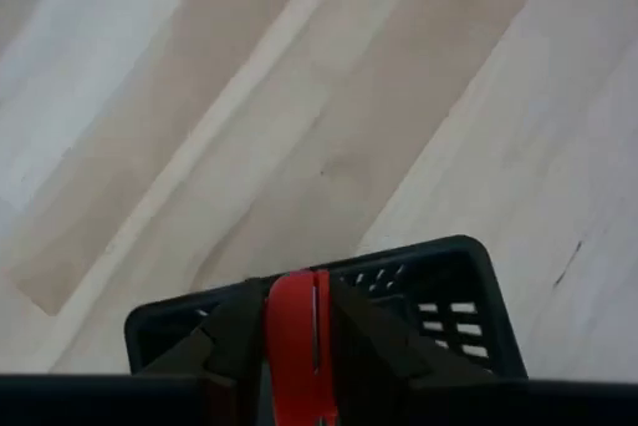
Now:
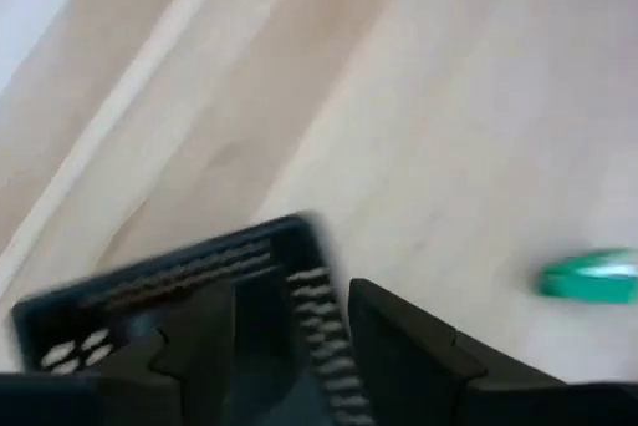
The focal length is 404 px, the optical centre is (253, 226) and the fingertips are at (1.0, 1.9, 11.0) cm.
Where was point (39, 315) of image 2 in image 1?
[152, 321]
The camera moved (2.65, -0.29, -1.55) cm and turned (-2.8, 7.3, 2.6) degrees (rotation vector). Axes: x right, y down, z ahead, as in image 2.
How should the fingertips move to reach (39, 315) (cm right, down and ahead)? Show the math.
In image 1: (152, 321)
Lens distortion: small
With the camera's turn undone = (152, 321) rotated by (2.8, -7.3, -2.6) degrees = (101, 310)
Disparity in x = 101 − 39 = 62 px
Pixels from centre = 101 − 253 = -152 px
Depth = (focal length × move right − pixels from centre × move ahead) ÷ disparity = (404 × 2.65 − (-152) × (-1.55)) ÷ 62 = (1070.6 − 235.6) ÷ 62 = 835 ÷ 62 = 13.5 cm
Right of the camera = (x − centre x) × depth ÷ focal length = (39 − 253) × 13.5 ÷ 404 = -7.2 cm
Down from the camera = (y − centre y) × depth ÷ focal length = (315 − 226) × 13.5 ÷ 404 = 3.0 cm
From the fingertips = (right, down, depth) − fingertips = (-7.2, 3.0, 13.5) − (1.0, 1.9, 11.0) = (-8.2, 1.1, 2.5) cm
Between the fingers? no
